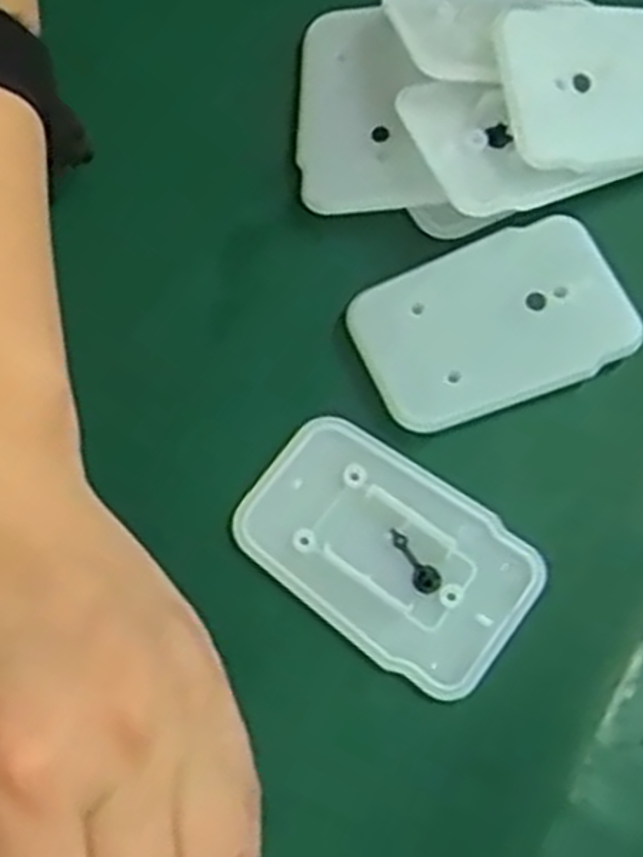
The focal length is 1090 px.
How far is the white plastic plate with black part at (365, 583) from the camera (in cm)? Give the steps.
Edges: (275, 460), (504, 645)
Physical size ≈ 7.1 cm
Apparent size = √((504 - 275)² + (645 - 460)²) = 294 px
Distance = focal length · physical size / apparent size = 1090 · 7.1 / 294 = 26.3 cm
